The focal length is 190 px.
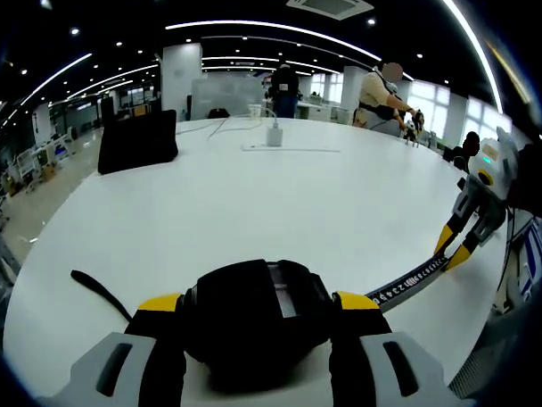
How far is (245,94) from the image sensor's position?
104.2cm

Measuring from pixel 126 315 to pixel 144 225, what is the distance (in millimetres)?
141

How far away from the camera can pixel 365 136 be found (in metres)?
0.965

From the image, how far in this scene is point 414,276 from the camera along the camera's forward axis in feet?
0.562

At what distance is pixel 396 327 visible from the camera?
127mm

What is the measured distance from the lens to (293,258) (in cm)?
20.3

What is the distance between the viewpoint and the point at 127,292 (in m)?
0.135

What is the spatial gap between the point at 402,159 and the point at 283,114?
234.8cm

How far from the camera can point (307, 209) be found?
11.18 inches

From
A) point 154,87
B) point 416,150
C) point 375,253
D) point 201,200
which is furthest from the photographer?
point 154,87

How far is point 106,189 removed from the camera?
291mm

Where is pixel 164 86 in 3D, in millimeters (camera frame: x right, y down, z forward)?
(-2745, -3106, 3667)

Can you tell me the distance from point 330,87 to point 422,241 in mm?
6909

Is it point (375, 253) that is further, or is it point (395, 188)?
point (395, 188)

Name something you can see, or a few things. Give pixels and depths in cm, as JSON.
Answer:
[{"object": "black tape measure case", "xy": [260, 317], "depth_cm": 6.7}]

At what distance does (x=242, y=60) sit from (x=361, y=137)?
621.2 cm

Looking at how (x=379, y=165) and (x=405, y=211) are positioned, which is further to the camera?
(x=379, y=165)

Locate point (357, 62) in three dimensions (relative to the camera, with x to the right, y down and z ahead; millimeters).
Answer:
(2755, -4463, 4259)
